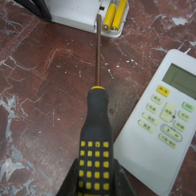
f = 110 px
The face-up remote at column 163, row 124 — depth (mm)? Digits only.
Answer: 104
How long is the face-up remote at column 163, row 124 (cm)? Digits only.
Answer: 13.2
